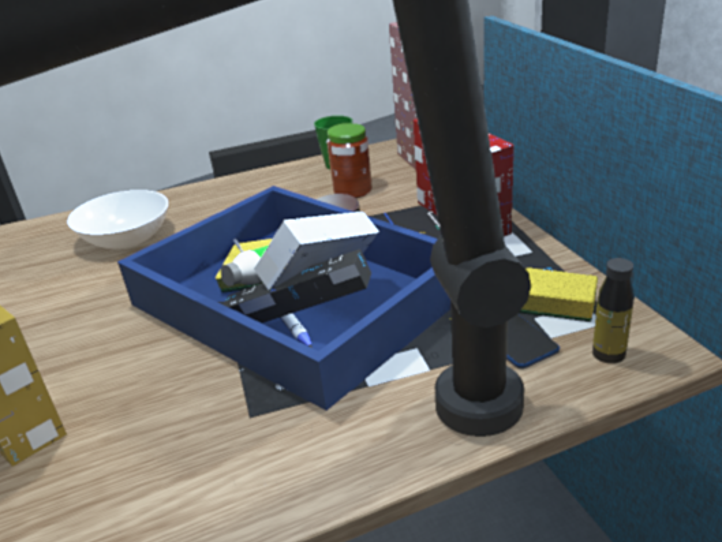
Query: Taking depth into account, what's the distance between the sponge near x=561, y=295 and the box near x=313, y=245?
1) 64.3 centimeters 2) 17.6 centimeters 3) 33.7 centimeters
Result: 3
Query: Taking depth into account, what's the distance between the jar near x=350, y=160 and the bowl near x=119, y=219?
1) 75.8 centimeters 2) 135.4 centimeters 3) 42.5 centimeters
Result: 3
Query: Taking depth into account, what's the distance between the surface at x=341, y=443 and the surface at x=175, y=246?
1) 45.5 centimeters 2) 65.6 centimeters
Result: 1
Query: Taking depth into account, what's the distance between the surface at x=583, y=167 and the surface at x=326, y=321?
1) 43.0 centimeters 2) 63.8 centimeters
Result: 2
Query: Taking depth into account, what's the distance between the surface at x=616, y=307 and the surface at x=516, y=266?
1) 21.2 centimeters 2) 14.8 centimeters
Result: 1
Query: What distance separates the sponge near x=561, y=295 from the camera?
1) 48.3 centimeters 2) 92.7 centimeters 3) 178.0 centimeters 4) 341.9 centimeters
Result: 2
Query: For my depth test, please say which of the jar near x=350, y=160 and the box near x=313, y=245 is the farther object.
1) the jar 2) the box
Result: 1
Query: Is the camera more than 300 centimeters away from the bowl near x=119, y=219?
1) No 2) Yes
Result: 1
